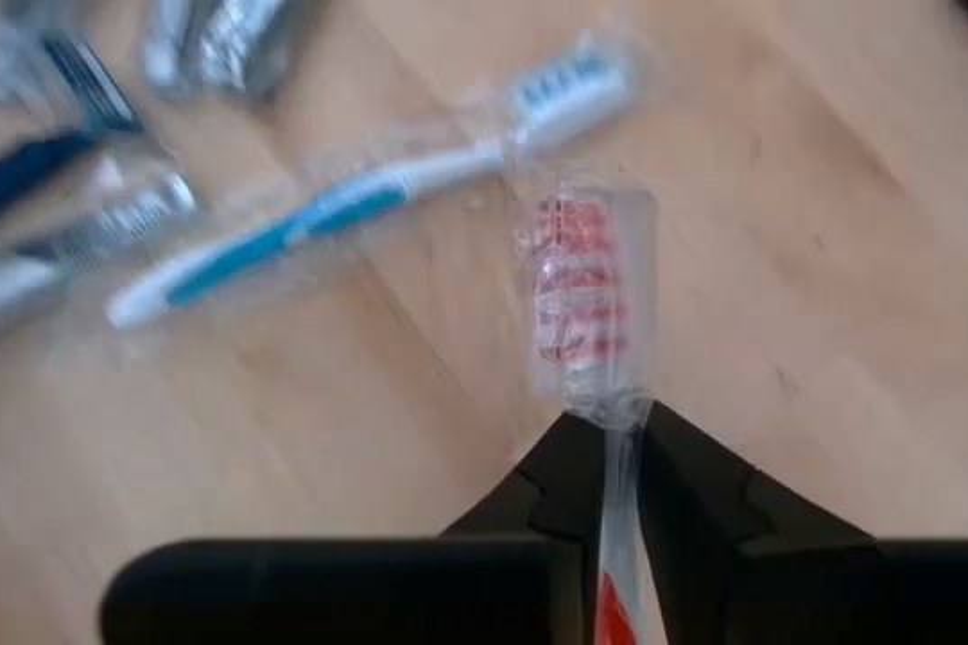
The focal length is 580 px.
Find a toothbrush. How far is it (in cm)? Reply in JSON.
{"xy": [574, 92], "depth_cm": 16.7}
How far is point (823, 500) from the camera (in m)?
0.139
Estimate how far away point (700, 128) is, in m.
0.165
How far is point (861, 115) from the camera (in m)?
0.164
